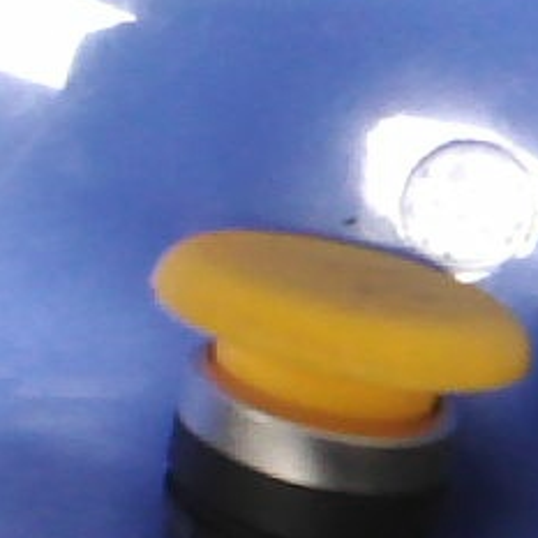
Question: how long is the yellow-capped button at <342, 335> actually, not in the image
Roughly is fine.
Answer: 4cm

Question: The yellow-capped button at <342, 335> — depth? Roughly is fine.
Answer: 11cm

